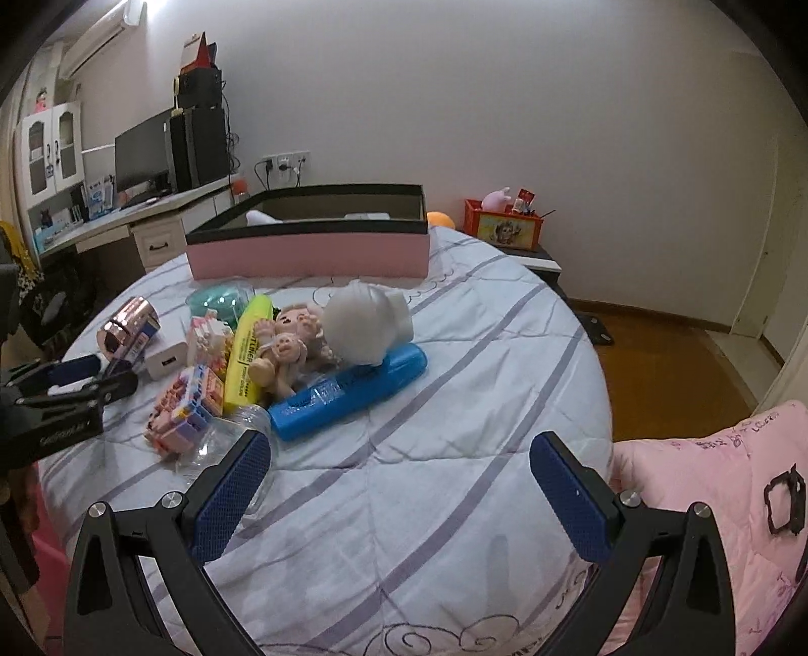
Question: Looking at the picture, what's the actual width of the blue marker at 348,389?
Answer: 2.5 centimetres

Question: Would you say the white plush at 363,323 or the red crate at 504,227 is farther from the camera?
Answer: the red crate

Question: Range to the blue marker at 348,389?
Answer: 17.0 centimetres

